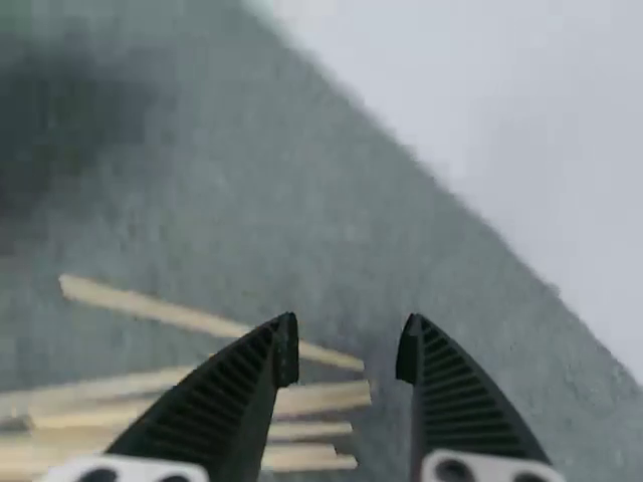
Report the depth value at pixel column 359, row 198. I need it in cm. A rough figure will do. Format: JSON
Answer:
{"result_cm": 37}
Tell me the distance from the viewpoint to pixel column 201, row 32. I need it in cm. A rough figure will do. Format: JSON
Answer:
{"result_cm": 36}
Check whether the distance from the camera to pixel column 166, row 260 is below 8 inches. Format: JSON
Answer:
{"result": false}
